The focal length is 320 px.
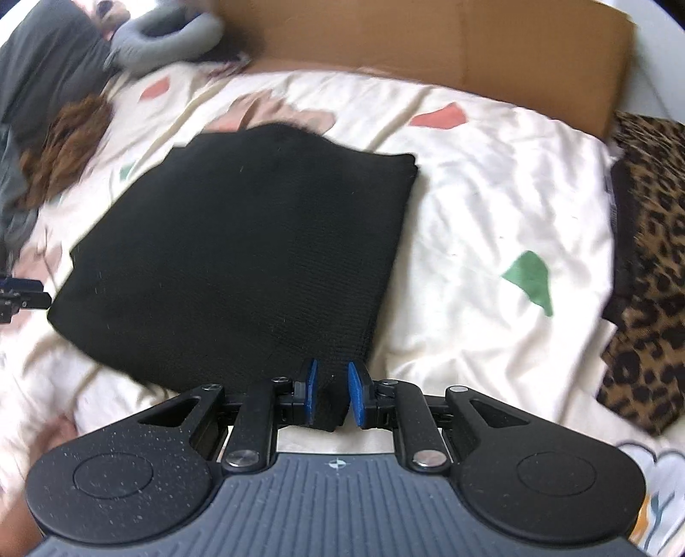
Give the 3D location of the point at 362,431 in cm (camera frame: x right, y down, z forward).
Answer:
(1.4, 8.2, 17.5)

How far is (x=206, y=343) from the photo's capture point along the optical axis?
202mm

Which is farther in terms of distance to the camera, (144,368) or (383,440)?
(144,368)

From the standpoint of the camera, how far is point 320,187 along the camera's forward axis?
252 mm

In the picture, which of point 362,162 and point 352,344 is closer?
point 352,344

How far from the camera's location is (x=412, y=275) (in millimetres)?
231

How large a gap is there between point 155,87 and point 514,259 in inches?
27.26

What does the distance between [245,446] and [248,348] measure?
0.14m

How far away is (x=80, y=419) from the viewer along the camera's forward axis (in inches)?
7.65

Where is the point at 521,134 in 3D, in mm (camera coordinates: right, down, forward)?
(214, -183, 298)

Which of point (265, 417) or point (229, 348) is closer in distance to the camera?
point (265, 417)

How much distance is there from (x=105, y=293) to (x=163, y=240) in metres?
0.08

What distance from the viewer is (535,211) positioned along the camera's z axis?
0.24 m

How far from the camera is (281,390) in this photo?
0.10m

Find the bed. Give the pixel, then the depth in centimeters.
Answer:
[492, 205], 25.5 centimeters

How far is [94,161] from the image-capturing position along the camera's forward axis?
437mm

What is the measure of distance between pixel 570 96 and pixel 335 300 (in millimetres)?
412

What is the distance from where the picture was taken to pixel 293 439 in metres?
0.18
